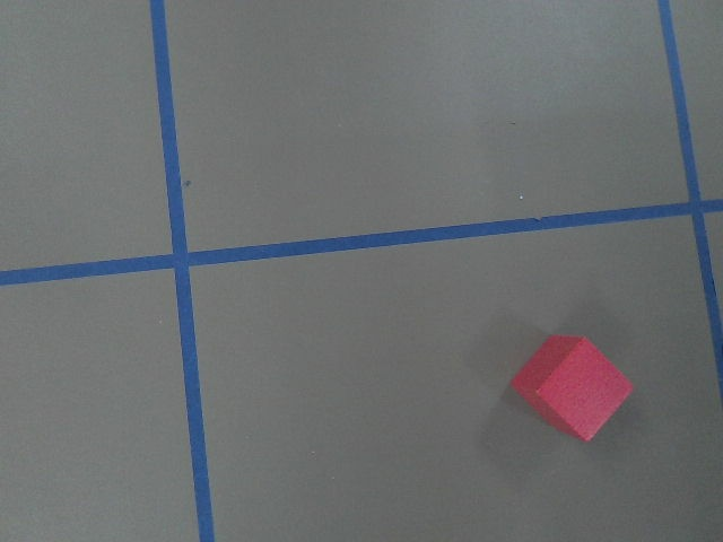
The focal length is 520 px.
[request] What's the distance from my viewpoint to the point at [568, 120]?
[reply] 41.4 cm
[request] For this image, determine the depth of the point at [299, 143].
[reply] 39.0 cm
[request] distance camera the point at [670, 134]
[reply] 42.2 cm
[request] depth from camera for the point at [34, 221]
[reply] 36.8 cm
